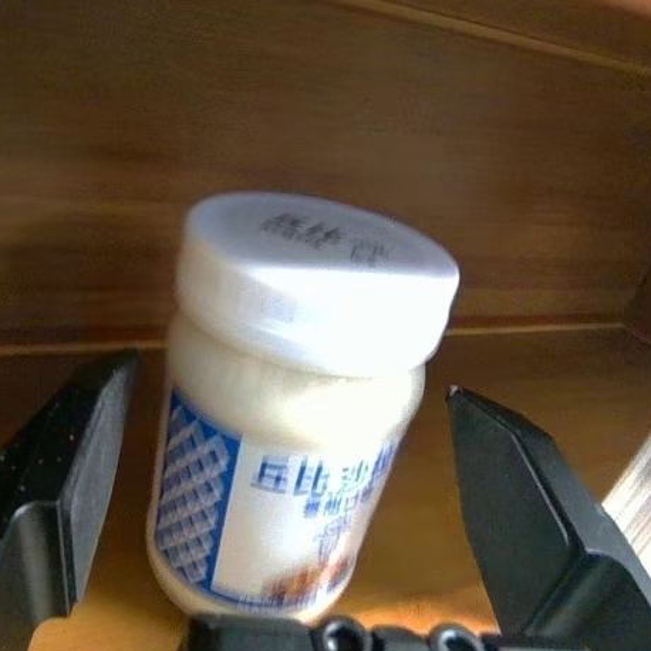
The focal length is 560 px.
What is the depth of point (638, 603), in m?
0.068
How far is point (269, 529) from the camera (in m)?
0.121
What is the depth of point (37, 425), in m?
0.082
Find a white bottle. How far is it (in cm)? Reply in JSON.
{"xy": [309, 323], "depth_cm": 10.1}
